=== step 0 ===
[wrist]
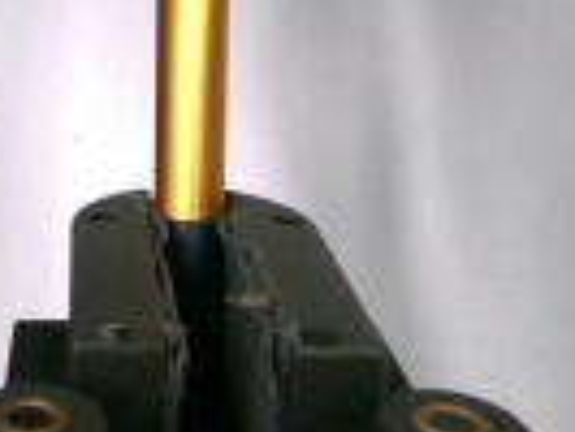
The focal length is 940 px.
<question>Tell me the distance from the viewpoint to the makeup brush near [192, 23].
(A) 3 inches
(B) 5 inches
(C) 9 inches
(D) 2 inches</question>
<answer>A</answer>
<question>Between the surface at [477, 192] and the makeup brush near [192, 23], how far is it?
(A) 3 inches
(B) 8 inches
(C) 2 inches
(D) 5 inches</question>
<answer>D</answer>
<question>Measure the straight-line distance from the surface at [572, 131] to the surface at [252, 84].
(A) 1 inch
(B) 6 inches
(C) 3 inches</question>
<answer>C</answer>
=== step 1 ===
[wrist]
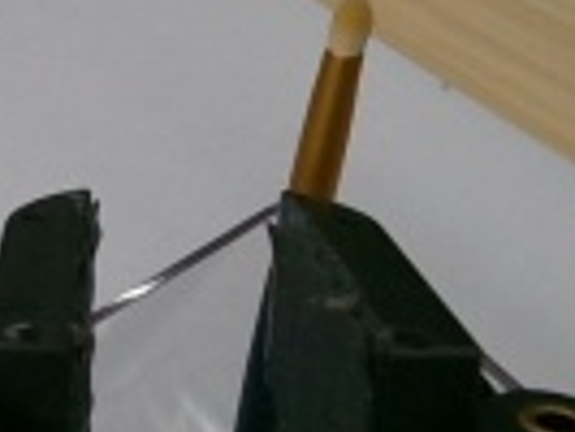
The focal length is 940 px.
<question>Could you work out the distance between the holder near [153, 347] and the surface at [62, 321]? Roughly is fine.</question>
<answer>3 inches</answer>
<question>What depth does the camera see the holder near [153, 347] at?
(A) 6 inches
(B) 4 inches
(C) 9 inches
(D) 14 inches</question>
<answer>A</answer>
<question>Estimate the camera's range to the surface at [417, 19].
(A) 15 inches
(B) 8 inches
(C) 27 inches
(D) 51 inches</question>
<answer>A</answer>
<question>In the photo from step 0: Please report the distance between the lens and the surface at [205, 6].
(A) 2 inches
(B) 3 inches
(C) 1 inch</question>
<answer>B</answer>
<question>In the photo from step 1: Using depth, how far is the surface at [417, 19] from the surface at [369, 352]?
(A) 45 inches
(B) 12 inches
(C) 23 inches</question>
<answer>B</answer>
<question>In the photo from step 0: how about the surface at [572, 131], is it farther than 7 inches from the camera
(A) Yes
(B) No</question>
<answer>A</answer>
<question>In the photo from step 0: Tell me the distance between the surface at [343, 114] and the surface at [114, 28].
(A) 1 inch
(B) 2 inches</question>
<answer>B</answer>
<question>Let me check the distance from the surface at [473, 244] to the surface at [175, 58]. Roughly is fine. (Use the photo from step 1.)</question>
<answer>5 inches</answer>
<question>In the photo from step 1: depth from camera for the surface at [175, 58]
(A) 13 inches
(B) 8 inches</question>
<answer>A</answer>
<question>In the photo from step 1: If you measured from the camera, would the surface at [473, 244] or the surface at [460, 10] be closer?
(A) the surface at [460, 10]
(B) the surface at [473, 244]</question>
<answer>B</answer>
